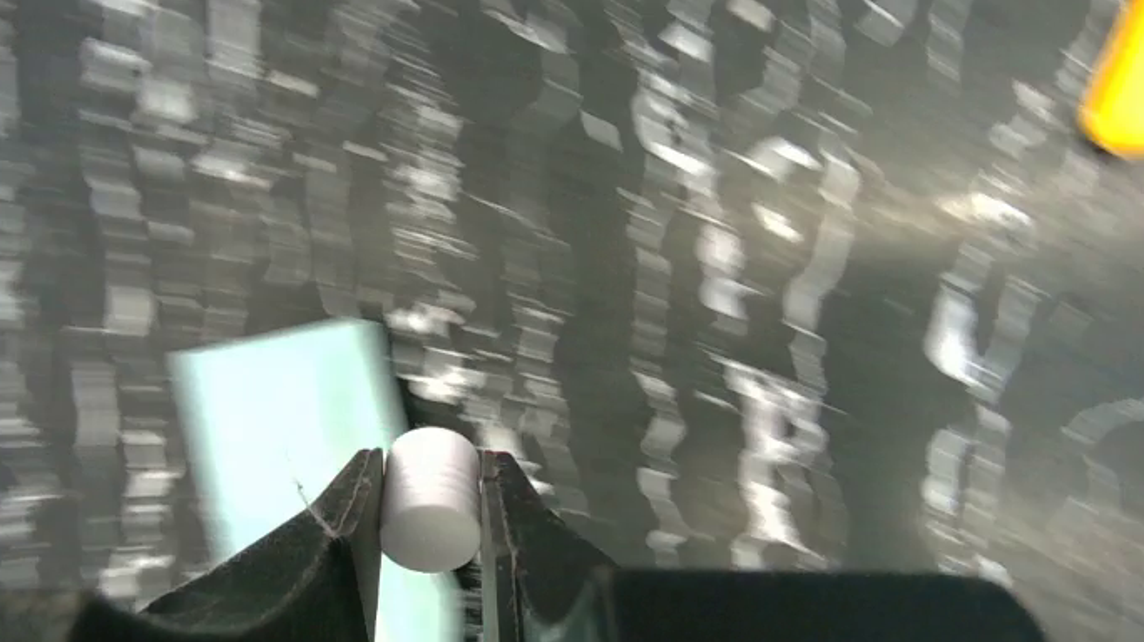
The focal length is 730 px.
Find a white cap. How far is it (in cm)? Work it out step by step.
Pixel: (432, 458)
Endpoints: (429, 428), (429, 570)
Size in pixels = 570 - 428 = 142 px
True size ≈ 2.8 cm
Depth = focal length × true size / size in pixels = 730 × 2.8 / 142 = 14.4 cm
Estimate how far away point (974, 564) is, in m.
0.23
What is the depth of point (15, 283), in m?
0.43
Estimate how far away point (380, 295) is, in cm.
31.4
